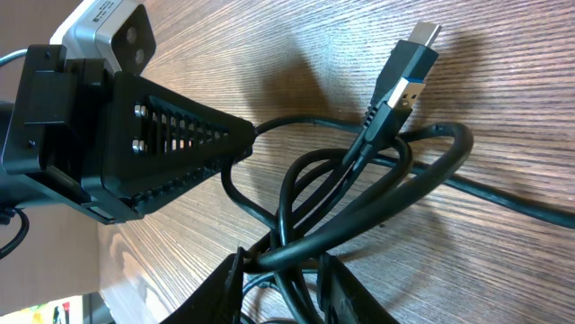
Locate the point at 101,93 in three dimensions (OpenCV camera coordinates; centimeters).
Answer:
(-9.0, -3.3, 14.1)

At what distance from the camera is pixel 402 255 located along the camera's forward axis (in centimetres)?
15.5

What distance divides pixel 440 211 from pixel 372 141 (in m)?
0.051

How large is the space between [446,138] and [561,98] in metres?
0.041

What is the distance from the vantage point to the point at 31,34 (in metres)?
0.557

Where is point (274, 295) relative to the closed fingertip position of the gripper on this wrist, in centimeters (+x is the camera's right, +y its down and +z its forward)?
(-0.8, 7.2, 13.7)

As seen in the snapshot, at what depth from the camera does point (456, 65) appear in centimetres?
13.2

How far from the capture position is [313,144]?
0.643 ft

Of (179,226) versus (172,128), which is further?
(179,226)

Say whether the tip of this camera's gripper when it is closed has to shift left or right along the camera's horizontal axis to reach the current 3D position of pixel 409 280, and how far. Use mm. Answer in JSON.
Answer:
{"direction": "right", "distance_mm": 66}

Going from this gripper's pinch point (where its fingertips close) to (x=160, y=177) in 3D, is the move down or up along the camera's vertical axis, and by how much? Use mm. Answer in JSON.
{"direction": "up", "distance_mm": 27}

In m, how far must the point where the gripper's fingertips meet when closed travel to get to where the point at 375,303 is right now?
0.038

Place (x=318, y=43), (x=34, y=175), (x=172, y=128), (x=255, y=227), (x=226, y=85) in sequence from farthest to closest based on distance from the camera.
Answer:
(x=226, y=85) > (x=255, y=227) > (x=318, y=43) > (x=172, y=128) > (x=34, y=175)

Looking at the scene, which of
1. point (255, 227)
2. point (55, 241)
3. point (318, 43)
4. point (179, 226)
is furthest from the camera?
point (55, 241)

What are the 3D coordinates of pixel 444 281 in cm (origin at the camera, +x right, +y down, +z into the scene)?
(7.8, 5.8, 14.1)

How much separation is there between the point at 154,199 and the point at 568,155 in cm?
19.0

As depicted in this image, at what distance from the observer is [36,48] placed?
129 mm

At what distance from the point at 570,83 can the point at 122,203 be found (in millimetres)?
201

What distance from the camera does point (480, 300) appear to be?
130mm

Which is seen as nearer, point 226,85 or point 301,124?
point 301,124

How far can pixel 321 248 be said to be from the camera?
3.40 inches

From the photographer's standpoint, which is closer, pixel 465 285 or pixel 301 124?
pixel 465 285

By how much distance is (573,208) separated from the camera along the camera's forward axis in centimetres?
10.7

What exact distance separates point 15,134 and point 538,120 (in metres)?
0.205

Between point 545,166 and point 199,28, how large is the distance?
298 mm

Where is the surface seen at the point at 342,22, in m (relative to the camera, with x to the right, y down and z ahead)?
(0.035, -0.083, 0.174)

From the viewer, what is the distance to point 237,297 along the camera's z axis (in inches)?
3.32
